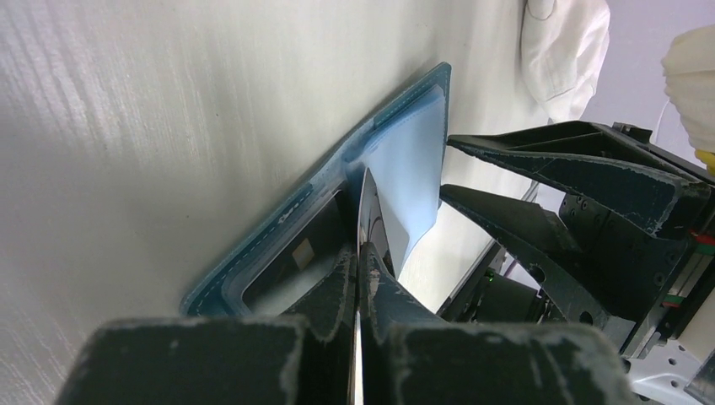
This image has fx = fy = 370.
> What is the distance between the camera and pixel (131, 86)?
Pixel (131, 86) has a depth from the camera of 77 millimeters.
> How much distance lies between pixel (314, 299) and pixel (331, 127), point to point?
Pixel (331, 127) lies at a distance from pixel (314, 299) of about 71 millimeters.
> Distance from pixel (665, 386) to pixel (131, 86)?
The distance from pixel (131, 86) to pixel (665, 386) is 439 millimeters.
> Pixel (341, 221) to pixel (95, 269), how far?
distance from pixel (341, 221) to pixel (95, 269) is roughly 80 millimeters
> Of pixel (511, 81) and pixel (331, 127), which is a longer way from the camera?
Of pixel (511, 81) and pixel (331, 127), the one farther from the camera is pixel (511, 81).
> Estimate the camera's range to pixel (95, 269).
The image puts pixel (95, 269) at a depth of 82 millimeters.
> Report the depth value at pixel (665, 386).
From the viewpoint of this photo, pixel (665, 386) is 319 millimeters away.
